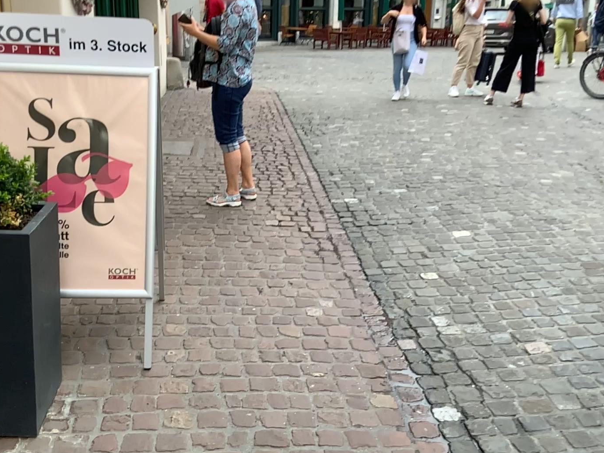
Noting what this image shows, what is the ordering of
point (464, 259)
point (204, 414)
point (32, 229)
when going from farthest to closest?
point (464, 259)
point (204, 414)
point (32, 229)

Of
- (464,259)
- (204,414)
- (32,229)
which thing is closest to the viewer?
(32,229)

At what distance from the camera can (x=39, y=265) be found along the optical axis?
87.3 inches

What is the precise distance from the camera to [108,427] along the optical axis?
235 centimetres

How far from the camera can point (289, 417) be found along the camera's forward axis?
8.19 feet

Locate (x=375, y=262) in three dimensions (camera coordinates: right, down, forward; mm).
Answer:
(413, 201, 4005)

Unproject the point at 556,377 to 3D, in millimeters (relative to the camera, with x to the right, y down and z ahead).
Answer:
(985, 585, 2807)

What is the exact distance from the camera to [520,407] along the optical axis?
2.62m

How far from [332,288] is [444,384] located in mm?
987

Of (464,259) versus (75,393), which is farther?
(464,259)

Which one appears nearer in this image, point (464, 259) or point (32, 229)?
point (32, 229)

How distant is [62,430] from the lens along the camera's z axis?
7.59ft

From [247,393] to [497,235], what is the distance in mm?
2337

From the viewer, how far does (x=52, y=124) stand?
104 inches

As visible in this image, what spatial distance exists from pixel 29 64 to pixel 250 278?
5.24 ft

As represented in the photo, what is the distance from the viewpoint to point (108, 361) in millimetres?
2763

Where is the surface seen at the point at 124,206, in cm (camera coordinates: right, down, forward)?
(-69, -8, 268)

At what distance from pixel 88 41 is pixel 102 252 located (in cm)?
81

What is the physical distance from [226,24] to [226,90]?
1.42ft

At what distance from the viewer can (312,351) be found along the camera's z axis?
2.98 meters

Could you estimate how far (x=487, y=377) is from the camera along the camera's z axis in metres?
2.82

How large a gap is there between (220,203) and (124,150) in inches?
88.3
